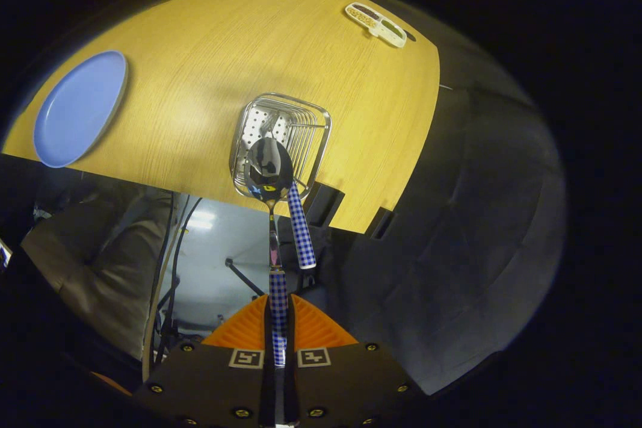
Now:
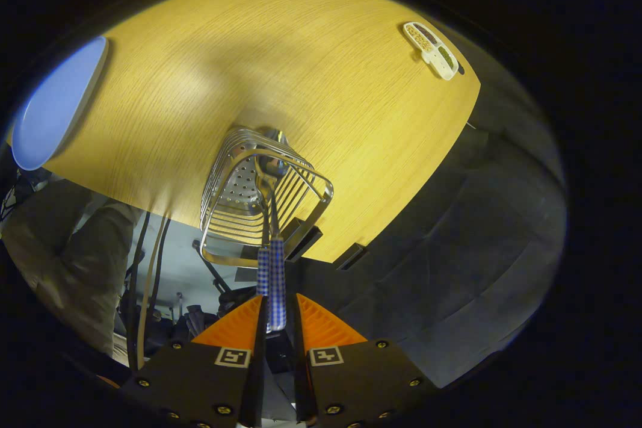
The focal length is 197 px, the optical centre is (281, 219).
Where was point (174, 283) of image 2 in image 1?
[213, 306]
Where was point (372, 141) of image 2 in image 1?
[360, 104]
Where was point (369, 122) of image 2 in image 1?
[351, 89]
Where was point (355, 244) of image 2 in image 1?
[381, 209]
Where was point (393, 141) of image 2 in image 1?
[379, 103]
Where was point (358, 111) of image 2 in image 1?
[338, 82]
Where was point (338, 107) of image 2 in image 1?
[321, 82]
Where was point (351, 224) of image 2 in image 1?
[370, 185]
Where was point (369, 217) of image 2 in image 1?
[386, 178]
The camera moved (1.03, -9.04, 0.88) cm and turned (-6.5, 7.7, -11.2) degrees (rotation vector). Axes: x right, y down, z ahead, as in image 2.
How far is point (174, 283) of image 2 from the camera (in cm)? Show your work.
Match in image 1: (213, 306)
Lens distortion: too large to triangulate
Depth ≈ 135.9 cm
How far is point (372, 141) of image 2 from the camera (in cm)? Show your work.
Match in image 1: (360, 104)
Lens distortion: too large to triangulate
Depth ≈ 23.2 cm
